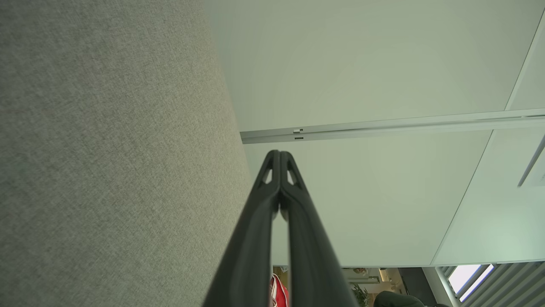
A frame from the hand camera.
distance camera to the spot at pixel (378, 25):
49.5 cm
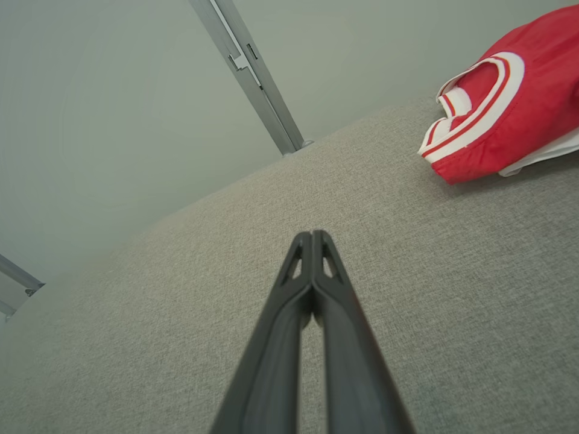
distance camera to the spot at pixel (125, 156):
71.4 cm
